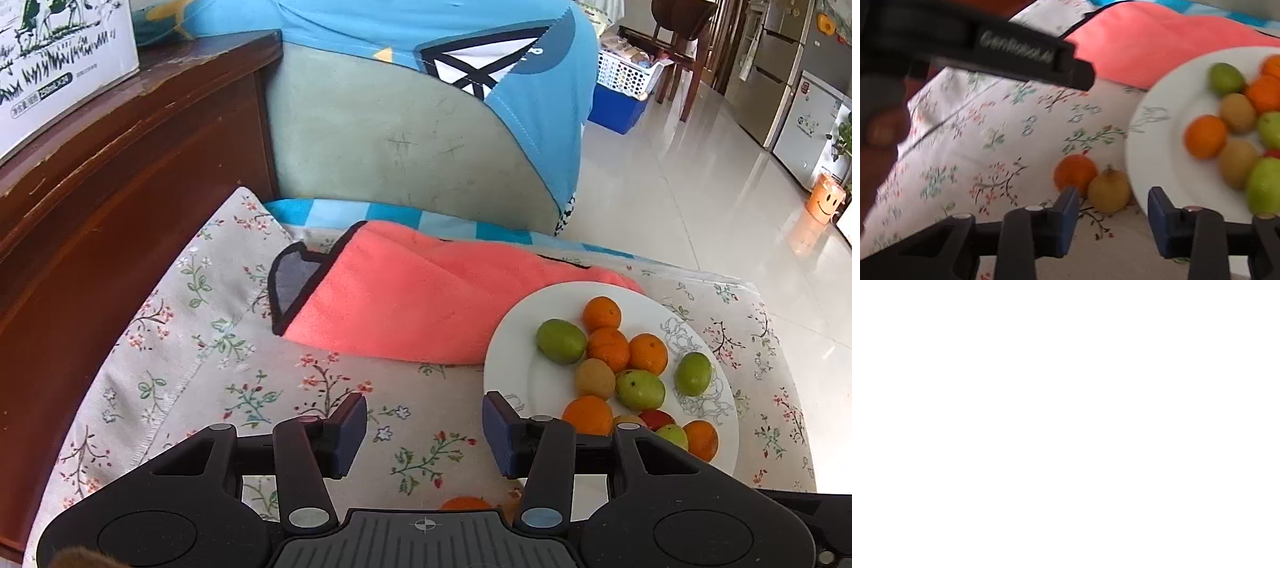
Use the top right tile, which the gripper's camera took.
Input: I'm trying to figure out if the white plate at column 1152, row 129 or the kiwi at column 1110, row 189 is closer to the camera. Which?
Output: kiwi
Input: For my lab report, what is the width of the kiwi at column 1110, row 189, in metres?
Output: 0.029
